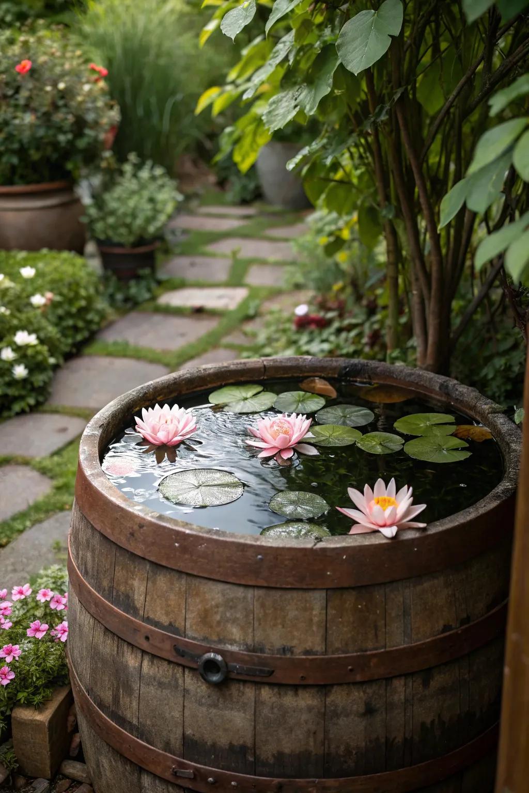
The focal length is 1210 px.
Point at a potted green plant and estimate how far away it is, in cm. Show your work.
Position in the image: (131, 215)
Edge pixels: (117, 275), (145, 162)
Span in the image = √((145 − 117)² + (275 − 162)²) = 116 px
Real span ≈ 41.3 cm
Distance from the camera = focal length × real span / span in the image = 1210 × 41.3 / 116 = 430.8 cm
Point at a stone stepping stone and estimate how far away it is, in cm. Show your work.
Position in the image: (99, 379)
Edge pixels: (51, 390), (164, 366)
Span in the image = √((164 − 51)² + (390 − 366)²) = 116 px
Real span ≈ 33.8 cm
Distance from the camera = focal length × real span / span in the image = 1210 × 33.8 / 116 = 352.6 cm
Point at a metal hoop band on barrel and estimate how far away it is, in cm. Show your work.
Position in the image: (278, 663)
Edge pixels: (81, 603), (499, 634)
Span in the image = √((499 − 81)² + (634 − 603)²) = 419 px
Real span ≈ 65.7 cm
Distance from the camera = focal length × real span / span in the image = 1210 × 65.7 / 419 = 189.7 cm
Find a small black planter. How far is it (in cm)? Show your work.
Position in the image: (127, 258)
Edge pixels: (100, 257), (155, 259)
Span in the image = √((155 − 100)² + (259 − 257)²) = 55 px
Real span ≈ 19.4 cm
Distance from the camera = focal length × real span / span in the image = 1210 × 19.4 / 55 = 426.8 cm
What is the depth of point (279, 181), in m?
5.668
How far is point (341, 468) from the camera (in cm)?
214.6
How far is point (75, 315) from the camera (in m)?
3.837
